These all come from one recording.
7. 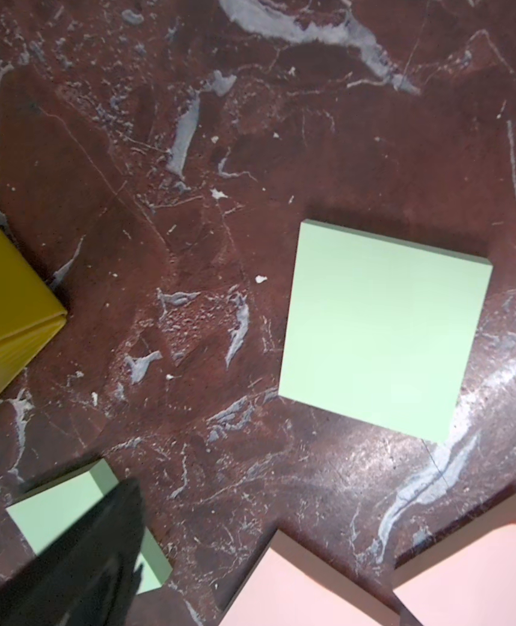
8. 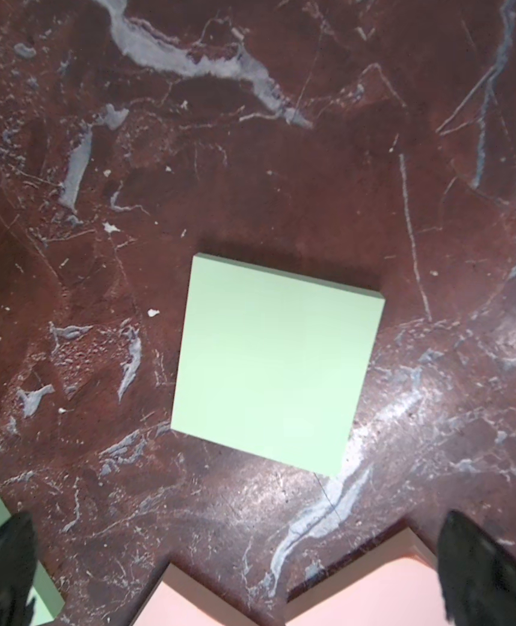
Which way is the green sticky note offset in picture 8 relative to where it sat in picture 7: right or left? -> left
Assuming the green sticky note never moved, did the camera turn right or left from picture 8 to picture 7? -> left
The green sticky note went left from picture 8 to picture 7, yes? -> no
